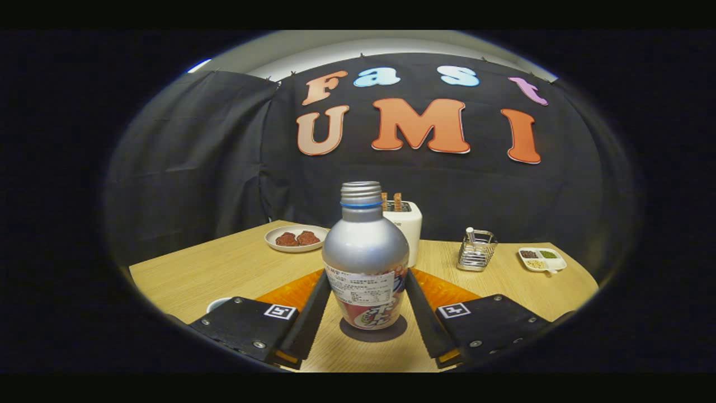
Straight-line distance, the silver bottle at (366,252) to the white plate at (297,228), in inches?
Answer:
20.6
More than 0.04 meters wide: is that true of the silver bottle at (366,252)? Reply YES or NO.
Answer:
YES
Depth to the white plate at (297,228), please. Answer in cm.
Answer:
57.7
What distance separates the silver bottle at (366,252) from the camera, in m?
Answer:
0.107
